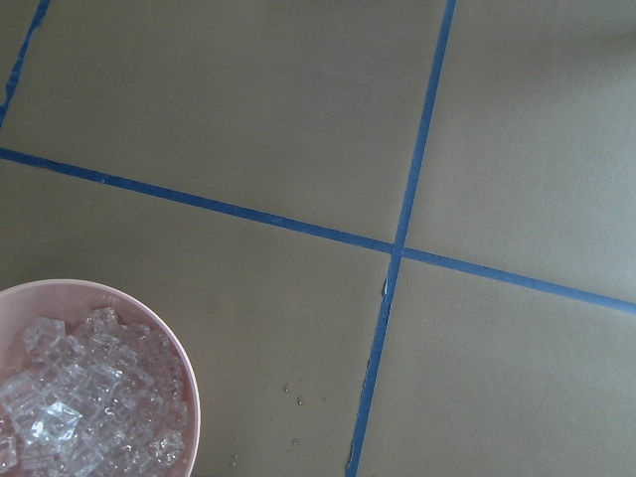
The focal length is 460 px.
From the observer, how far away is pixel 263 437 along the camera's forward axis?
1.360ft

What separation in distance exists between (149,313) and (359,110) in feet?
0.93

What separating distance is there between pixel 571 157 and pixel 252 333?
37.7cm

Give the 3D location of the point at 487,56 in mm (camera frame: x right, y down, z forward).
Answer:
(182, -195, 494)

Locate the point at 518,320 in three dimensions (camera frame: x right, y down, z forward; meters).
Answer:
(0.197, 0.083, 0.452)

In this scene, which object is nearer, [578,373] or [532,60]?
[578,373]

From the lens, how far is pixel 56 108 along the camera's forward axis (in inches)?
17.50

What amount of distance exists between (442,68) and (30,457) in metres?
0.52

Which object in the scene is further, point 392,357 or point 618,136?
point 618,136

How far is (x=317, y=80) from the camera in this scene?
473 millimetres

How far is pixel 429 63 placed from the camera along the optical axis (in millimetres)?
487

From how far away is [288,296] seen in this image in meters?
0.44

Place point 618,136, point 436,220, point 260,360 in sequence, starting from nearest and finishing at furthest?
point 260,360 → point 436,220 → point 618,136

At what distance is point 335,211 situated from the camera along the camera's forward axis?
1.486 feet

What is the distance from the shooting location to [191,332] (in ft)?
1.39

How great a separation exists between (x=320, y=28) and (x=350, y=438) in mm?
411

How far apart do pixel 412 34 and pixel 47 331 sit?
45.3 centimetres

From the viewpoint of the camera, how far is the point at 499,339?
447mm

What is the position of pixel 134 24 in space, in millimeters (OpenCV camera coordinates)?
(-187, -216, 465)

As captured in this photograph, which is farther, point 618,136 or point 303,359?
point 618,136

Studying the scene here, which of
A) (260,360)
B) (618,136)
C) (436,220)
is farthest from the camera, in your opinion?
(618,136)

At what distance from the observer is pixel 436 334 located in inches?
17.42

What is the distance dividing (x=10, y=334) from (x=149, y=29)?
0.32 meters
